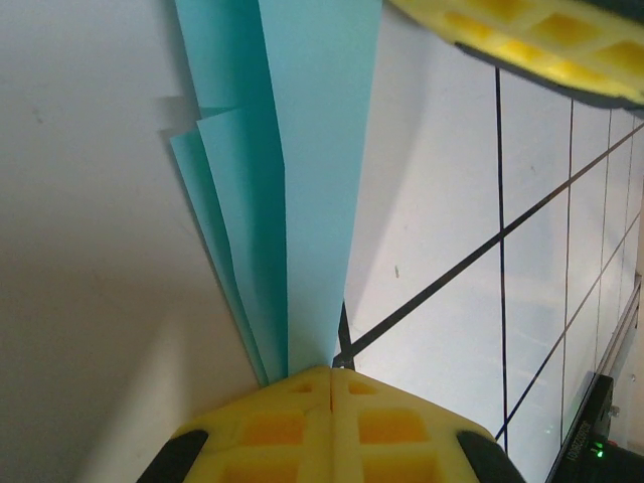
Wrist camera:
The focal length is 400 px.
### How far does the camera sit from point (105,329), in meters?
0.061

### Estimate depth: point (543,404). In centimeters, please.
24.5

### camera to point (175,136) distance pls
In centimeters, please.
6.5

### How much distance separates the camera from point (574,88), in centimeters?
8.4

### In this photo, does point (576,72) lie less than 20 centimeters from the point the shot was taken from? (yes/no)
yes

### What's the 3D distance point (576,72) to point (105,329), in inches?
3.8

